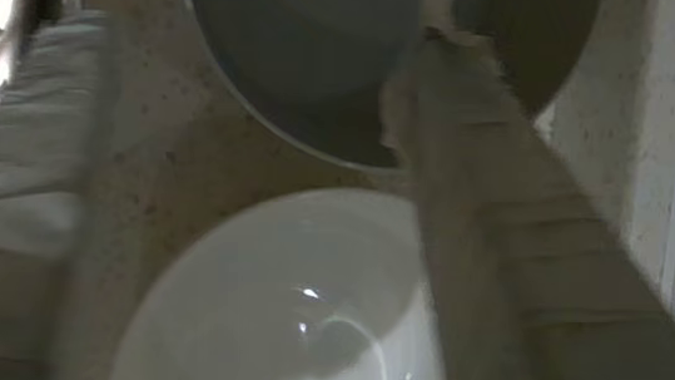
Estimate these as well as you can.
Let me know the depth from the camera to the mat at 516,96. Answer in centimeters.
I can't find the mat in this picture.

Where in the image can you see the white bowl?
291,355

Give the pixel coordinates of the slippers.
I can't find the slippers in this picture.

